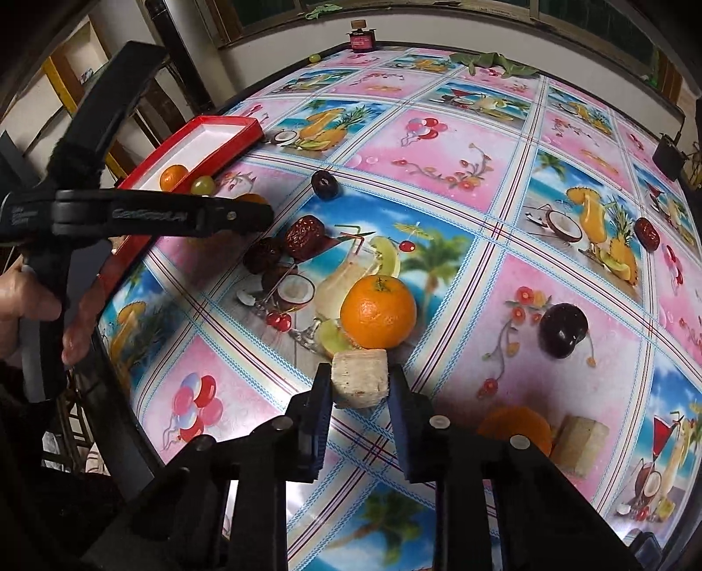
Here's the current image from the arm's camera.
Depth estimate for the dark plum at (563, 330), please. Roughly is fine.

11 cm

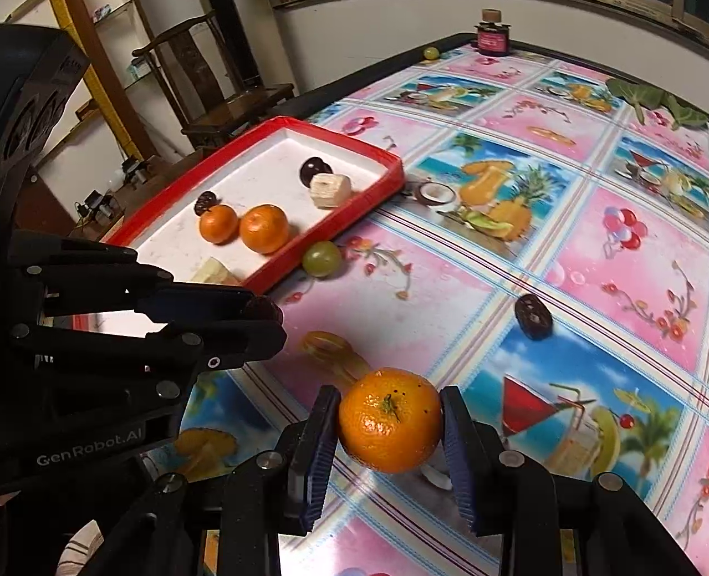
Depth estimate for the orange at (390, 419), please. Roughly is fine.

10 cm

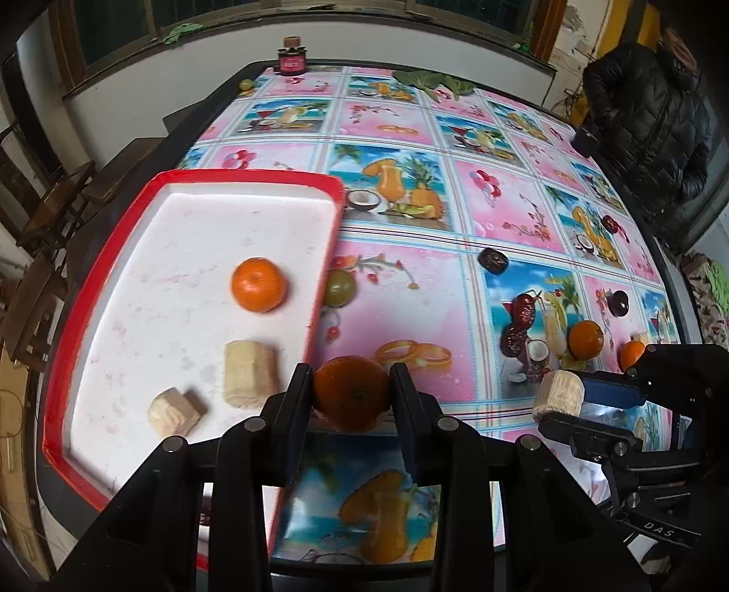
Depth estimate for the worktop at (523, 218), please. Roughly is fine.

27 cm

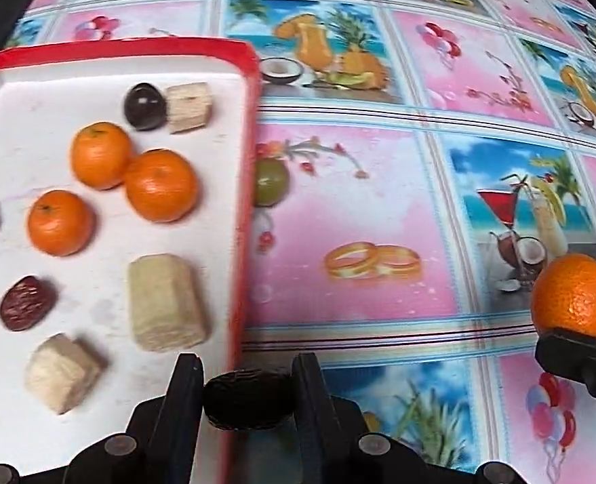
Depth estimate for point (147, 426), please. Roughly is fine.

9 cm

